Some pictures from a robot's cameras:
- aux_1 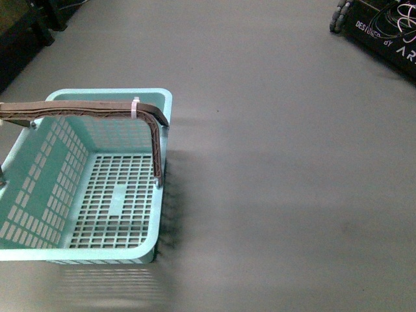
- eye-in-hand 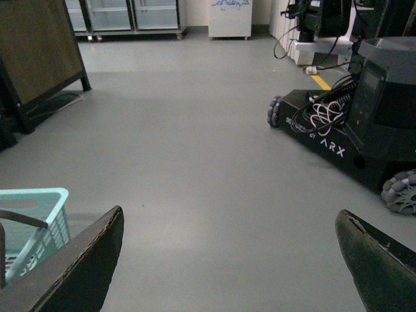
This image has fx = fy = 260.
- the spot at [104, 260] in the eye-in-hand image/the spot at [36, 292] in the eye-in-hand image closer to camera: the spot at [36, 292] in the eye-in-hand image
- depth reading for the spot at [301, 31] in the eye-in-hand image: 104.5 cm
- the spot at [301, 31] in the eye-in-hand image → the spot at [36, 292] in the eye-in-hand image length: 120.6 cm
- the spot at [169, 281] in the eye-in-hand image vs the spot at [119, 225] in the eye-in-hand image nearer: the spot at [119, 225] in the eye-in-hand image
